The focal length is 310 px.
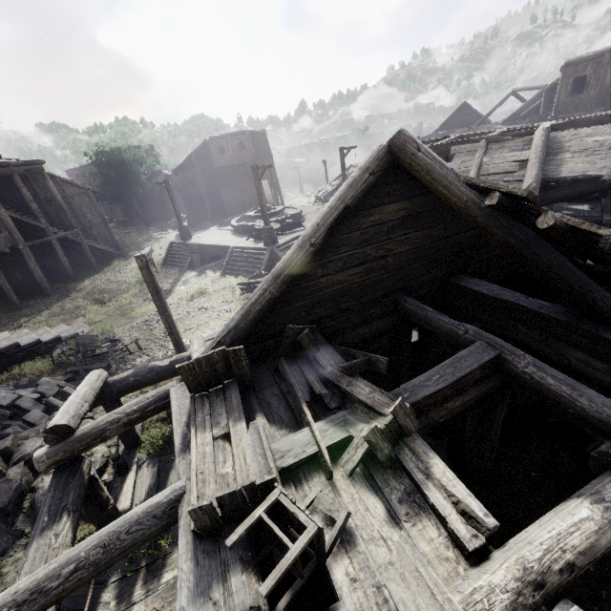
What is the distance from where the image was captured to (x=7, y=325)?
19391 mm

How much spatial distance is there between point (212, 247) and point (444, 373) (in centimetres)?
2092

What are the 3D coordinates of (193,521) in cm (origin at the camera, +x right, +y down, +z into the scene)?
(-109, 209, 296)

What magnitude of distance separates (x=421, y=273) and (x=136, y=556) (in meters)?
8.12

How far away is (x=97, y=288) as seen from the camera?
23.2m

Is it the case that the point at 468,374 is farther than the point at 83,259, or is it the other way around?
the point at 83,259

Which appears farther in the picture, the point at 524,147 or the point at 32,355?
the point at 32,355

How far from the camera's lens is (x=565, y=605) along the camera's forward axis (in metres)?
2.30

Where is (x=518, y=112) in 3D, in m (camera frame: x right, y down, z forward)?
(22.07, -19.99, 31.59)

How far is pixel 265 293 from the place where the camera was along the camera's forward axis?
541cm

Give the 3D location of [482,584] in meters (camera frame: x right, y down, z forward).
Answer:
(1.39, 2.19, 2.39)

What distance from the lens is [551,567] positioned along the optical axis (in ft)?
7.93

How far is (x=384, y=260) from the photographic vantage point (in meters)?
6.41

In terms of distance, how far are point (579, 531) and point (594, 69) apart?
2652 centimetres

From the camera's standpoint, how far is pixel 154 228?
40.8 metres

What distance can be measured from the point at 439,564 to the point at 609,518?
150 cm

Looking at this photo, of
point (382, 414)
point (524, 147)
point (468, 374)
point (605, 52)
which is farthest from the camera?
point (605, 52)

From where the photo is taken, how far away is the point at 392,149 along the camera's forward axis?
17.3 ft

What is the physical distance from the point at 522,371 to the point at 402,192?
3759 mm

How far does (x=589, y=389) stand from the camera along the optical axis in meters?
3.78

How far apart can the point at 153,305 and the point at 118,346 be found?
13.7ft

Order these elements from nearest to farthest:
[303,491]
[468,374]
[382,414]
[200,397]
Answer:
1. [303,491]
2. [382,414]
3. [468,374]
4. [200,397]

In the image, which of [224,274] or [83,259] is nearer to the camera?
[224,274]
